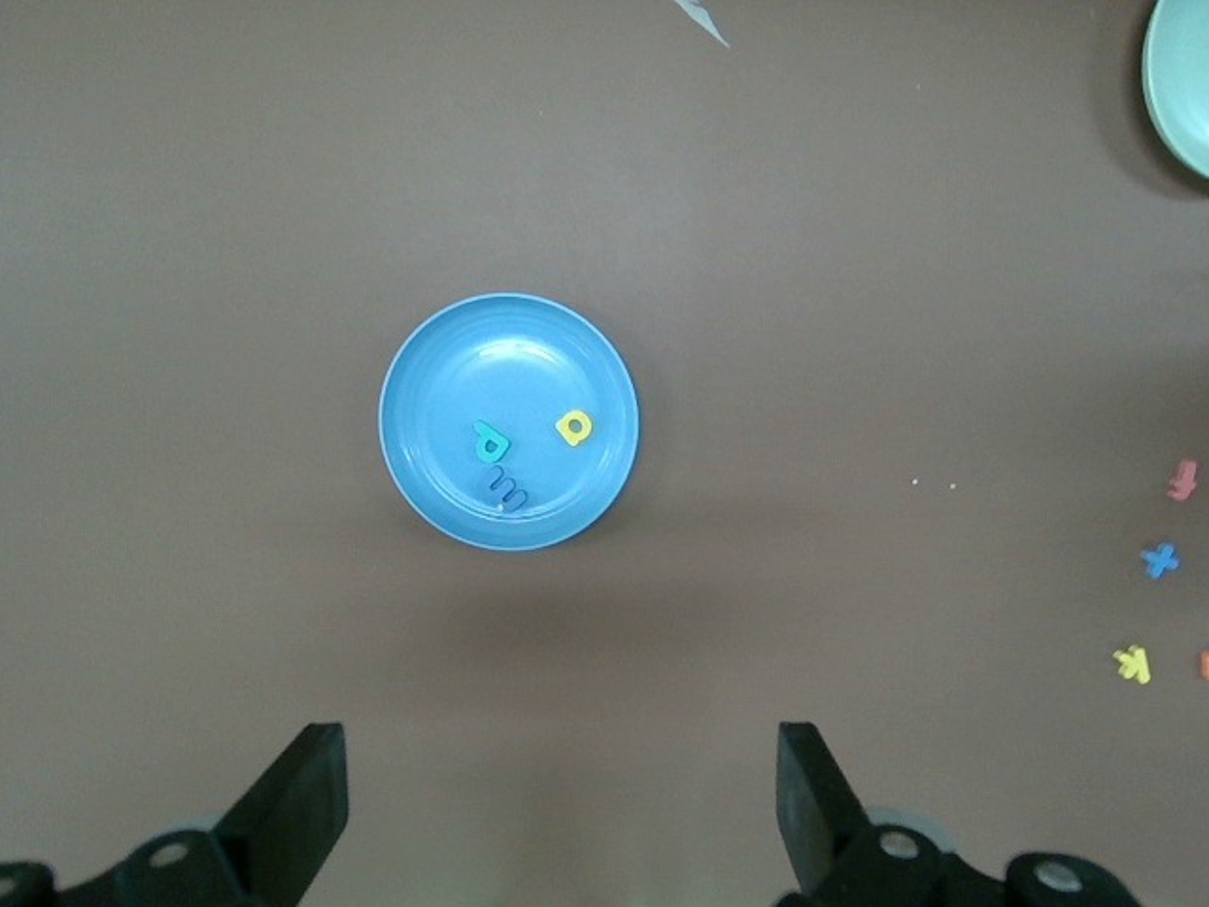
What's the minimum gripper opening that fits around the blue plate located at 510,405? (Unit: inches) Approx. 7.7 in.
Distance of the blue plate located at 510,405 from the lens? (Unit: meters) Approx. 0.572 m.
